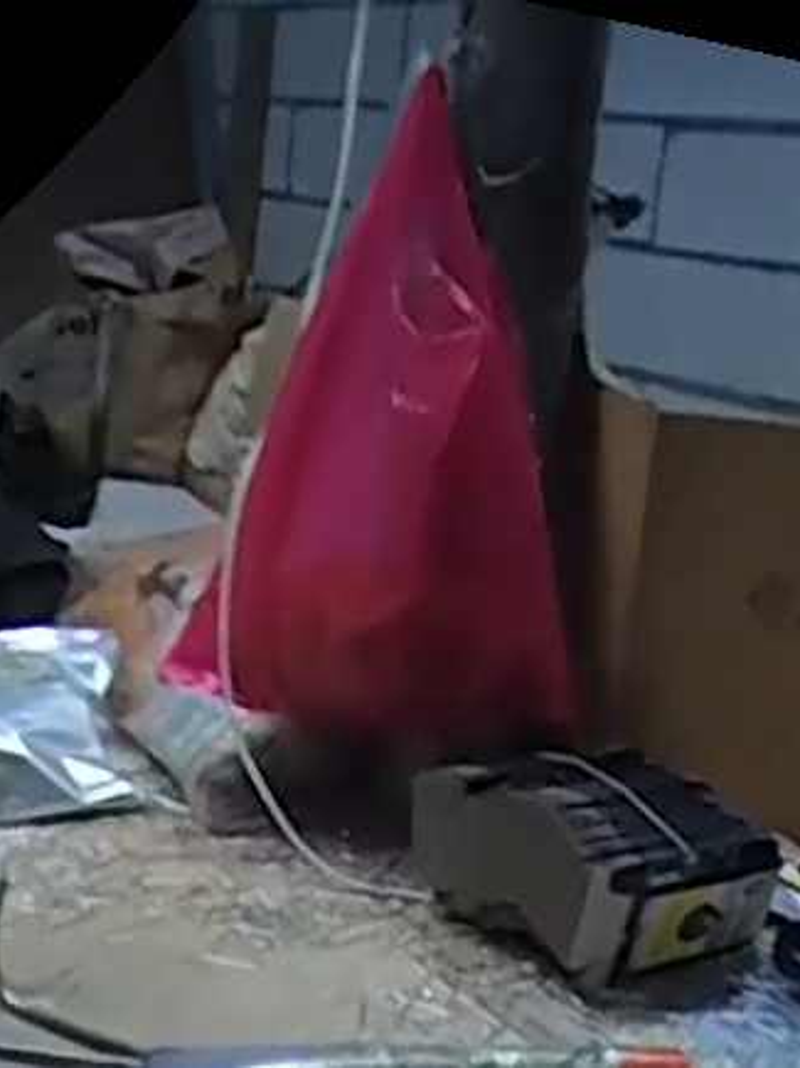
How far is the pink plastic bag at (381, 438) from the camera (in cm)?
79.2
